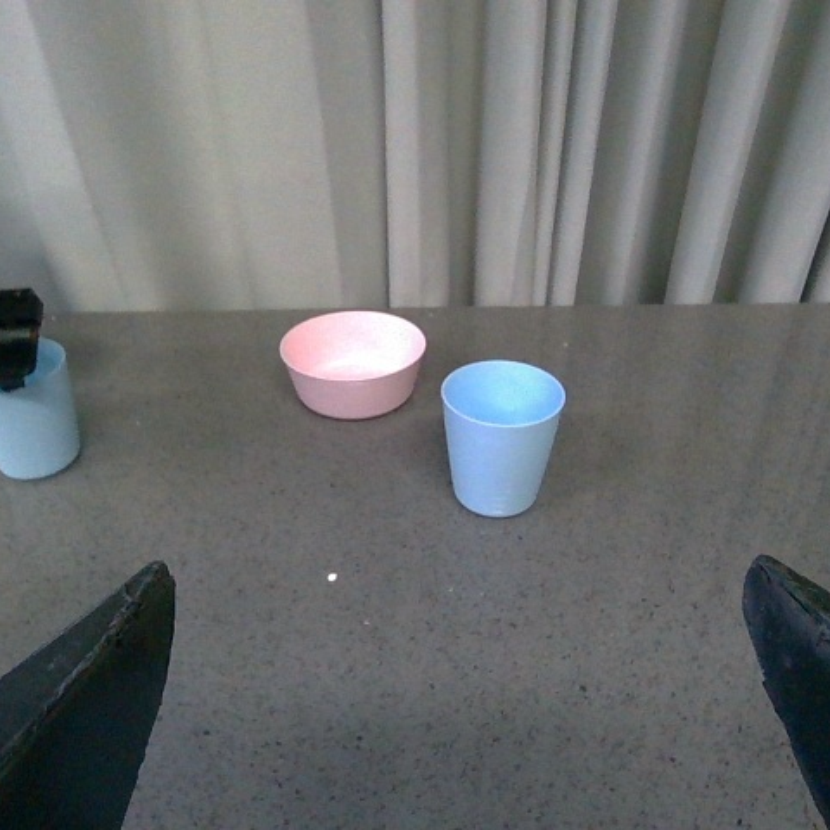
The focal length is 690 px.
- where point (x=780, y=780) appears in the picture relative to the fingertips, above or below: below
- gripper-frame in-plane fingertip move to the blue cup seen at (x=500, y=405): right: 0.060 m and down: 0.157 m
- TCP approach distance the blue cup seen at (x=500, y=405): 0.340 m
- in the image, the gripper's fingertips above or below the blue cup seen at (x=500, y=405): below
